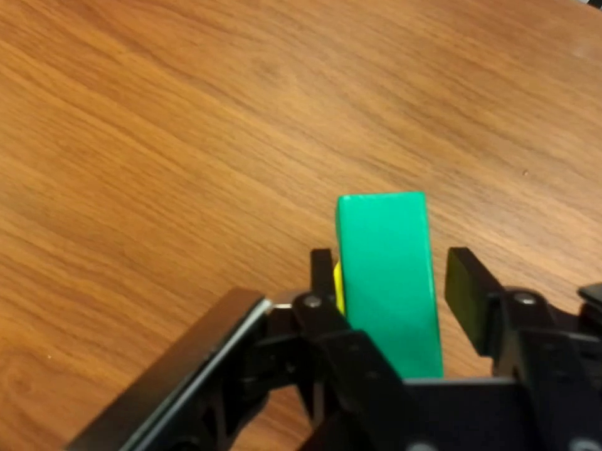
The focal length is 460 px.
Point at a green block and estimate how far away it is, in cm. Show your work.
Position in the image: (381, 220)
Edges: (344, 291), (433, 282)
Span in pixels = √((433 - 344)² + (291 - 282)²) = 89 px
True span ≈ 3.0 cm
Distance from the camera = focal length · true span / span in pixels = 460 · 3.0 / 89 = 15.5 cm
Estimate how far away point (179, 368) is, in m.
0.09
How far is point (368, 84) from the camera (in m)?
0.25
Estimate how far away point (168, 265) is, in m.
0.23
